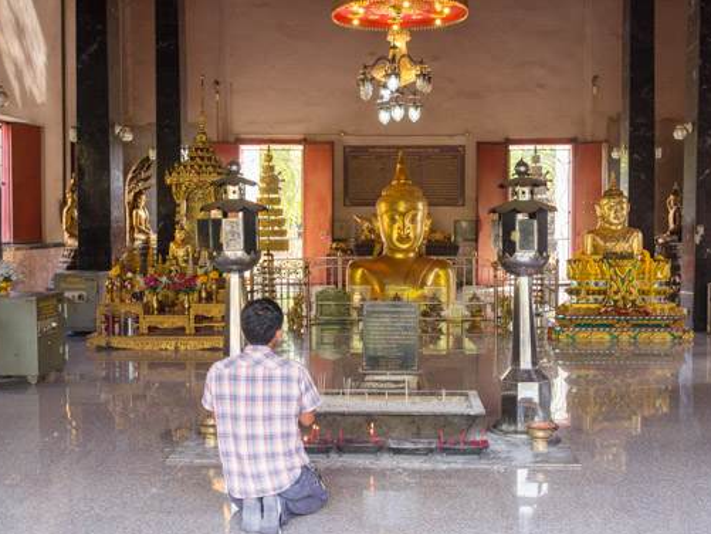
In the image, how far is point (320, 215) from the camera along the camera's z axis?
17.4 m

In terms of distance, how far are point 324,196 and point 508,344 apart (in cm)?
798

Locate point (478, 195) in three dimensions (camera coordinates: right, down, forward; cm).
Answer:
(225, -131, 1739)

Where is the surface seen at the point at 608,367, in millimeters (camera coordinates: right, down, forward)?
(2273, 901, 8552)

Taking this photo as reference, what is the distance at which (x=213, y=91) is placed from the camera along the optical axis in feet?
58.0

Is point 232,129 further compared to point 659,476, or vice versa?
point 232,129

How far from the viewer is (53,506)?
4.70 m

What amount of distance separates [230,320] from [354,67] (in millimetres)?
12248

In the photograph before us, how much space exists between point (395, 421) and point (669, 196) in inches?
477

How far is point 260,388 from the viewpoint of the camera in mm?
4150

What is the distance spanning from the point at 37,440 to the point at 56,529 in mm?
1751

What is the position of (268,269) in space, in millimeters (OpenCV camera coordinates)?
(-1168, 28, 13030)

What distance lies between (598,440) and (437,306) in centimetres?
550

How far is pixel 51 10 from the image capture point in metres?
15.5

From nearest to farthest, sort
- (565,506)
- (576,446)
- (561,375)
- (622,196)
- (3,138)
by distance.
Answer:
(565,506), (576,446), (561,375), (622,196), (3,138)

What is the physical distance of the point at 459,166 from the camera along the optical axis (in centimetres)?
1759

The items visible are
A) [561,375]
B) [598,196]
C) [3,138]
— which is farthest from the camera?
[598,196]

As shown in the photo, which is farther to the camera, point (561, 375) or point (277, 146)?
point (277, 146)

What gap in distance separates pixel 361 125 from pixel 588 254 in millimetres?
7706

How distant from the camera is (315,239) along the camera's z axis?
17449 mm

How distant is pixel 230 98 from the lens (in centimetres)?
1773

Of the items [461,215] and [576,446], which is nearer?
[576,446]

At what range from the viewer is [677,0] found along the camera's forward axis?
17.1 m
